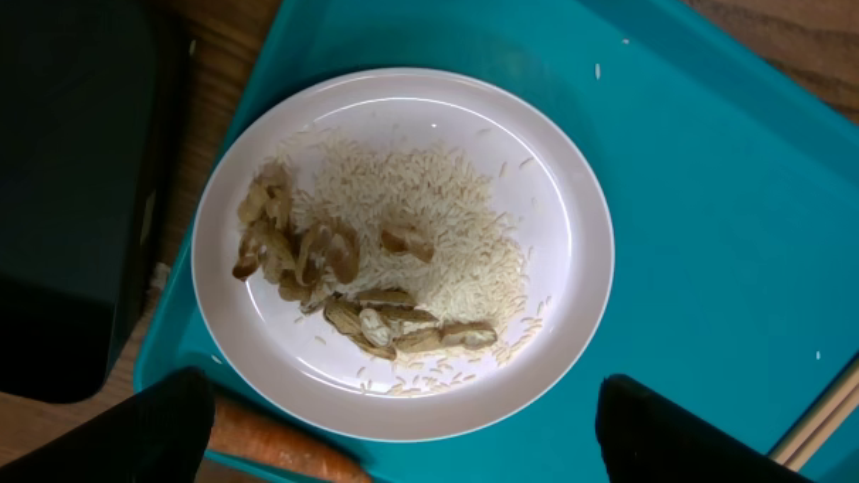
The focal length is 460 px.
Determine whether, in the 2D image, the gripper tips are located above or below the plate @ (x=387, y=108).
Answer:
In the 2D image, the gripper tips are below the plate @ (x=387, y=108).
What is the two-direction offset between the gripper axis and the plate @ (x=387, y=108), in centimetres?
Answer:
It's 0.7cm left and 3.3cm up.
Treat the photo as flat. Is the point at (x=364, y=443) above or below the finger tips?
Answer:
The point at (x=364, y=443) appears below the finger tips in the photo.
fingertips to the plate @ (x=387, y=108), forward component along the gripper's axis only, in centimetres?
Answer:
About 12.2cm, forward only.
